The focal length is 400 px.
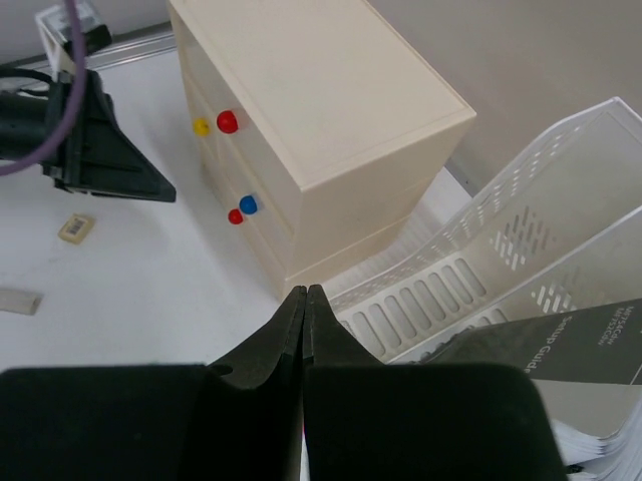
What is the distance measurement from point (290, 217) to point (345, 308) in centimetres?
20.0

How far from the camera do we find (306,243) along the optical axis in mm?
348

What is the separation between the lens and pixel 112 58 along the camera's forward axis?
2.101 ft

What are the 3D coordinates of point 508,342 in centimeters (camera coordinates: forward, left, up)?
(36.6, -17.2, -9.2)

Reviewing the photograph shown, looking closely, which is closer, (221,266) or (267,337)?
(267,337)

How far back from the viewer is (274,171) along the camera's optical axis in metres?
0.29

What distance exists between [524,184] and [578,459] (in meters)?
0.26

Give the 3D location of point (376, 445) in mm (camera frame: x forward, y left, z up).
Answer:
(30, -4, -15)

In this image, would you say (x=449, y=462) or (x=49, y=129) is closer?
(x=449, y=462)

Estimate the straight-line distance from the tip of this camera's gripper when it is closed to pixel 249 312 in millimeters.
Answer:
332

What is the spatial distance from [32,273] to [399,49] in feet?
1.51

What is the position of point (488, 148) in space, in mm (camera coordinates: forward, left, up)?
(564, -236, 135)

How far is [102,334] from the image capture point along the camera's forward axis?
0.43 m

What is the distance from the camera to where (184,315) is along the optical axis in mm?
453

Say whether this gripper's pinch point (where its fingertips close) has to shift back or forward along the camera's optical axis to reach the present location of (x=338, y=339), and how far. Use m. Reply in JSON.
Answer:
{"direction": "back", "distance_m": 0.056}

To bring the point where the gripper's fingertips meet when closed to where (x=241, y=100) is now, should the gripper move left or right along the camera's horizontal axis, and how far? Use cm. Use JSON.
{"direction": "left", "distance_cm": 5.5}

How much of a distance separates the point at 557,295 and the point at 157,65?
2.110 feet

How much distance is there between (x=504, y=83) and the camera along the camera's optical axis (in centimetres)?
49.9

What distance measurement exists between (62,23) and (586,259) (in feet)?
1.61

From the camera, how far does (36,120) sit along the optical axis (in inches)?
12.36

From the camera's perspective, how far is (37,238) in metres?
0.47

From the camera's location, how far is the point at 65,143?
0.32 m

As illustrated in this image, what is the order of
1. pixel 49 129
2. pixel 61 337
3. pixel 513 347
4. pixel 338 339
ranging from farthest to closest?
pixel 61 337, pixel 513 347, pixel 49 129, pixel 338 339

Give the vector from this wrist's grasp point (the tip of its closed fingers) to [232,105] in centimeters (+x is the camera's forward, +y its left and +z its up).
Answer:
(16.7, 6.7, 12.9)

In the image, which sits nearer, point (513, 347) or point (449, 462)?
point (449, 462)

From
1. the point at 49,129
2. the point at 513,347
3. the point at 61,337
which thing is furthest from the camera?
the point at 61,337

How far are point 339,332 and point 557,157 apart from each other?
34.8 centimetres
